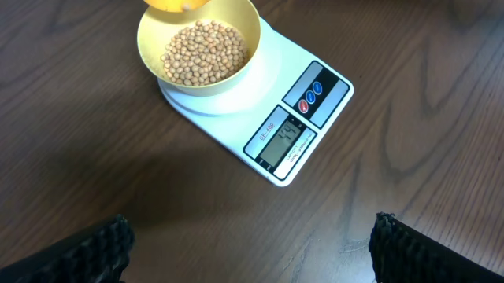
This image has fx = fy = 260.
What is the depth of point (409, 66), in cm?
32.8
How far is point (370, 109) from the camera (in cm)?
30.9
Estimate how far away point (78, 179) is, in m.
0.283
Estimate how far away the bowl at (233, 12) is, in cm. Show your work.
Physical size ≈ 11.4 cm
Edges: (141, 55), (258, 42)
Size in the image = √((258 − 141)² + (55 − 42)²) = 118 px
Depth = focal length × physical size ÷ size in the image = 260 × 11.4 ÷ 118 = 25.1 cm
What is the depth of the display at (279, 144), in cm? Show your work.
Physical size ≈ 5.0 cm
Edges: (267, 161), (294, 125)
Size in the image = √((294 − 267)² + (161 − 125)²) = 45 px
Depth = focal length × physical size ÷ size in the image = 260 × 5.0 ÷ 45 = 28.9 cm
